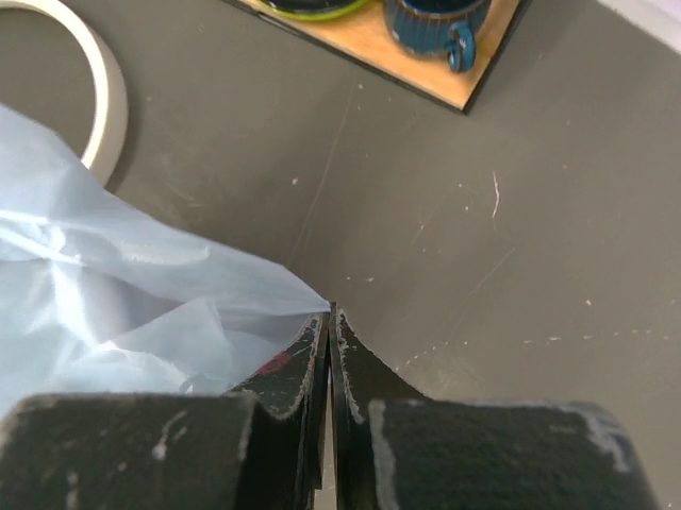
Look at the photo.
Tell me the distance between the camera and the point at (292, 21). roughly 0.382 m
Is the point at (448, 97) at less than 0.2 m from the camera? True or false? false
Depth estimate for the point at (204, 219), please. roughly 0.388 m
